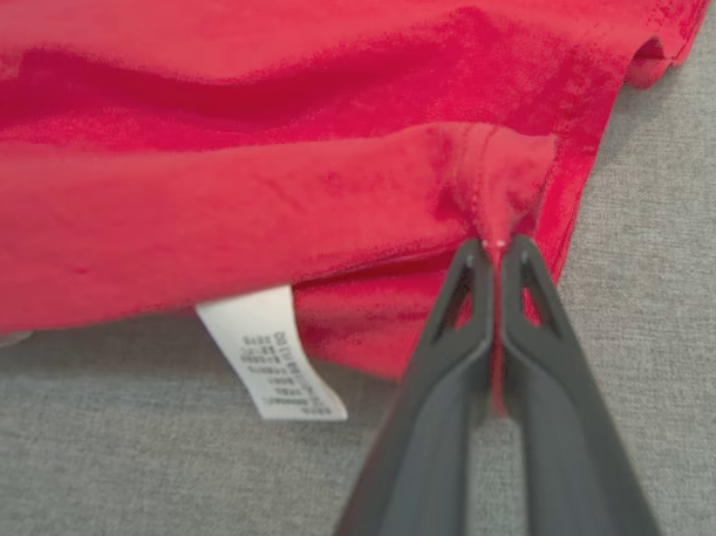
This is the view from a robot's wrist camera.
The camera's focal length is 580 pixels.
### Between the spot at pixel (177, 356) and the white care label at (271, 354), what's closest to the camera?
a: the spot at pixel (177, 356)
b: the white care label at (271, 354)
b

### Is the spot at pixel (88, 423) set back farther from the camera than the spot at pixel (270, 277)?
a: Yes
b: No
a

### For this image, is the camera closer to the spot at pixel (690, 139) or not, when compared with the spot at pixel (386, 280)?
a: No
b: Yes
a

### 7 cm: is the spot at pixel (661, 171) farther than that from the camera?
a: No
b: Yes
b

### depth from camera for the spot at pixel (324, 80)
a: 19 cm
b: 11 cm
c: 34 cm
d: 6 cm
a

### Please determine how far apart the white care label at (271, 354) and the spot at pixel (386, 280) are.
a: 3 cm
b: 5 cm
a

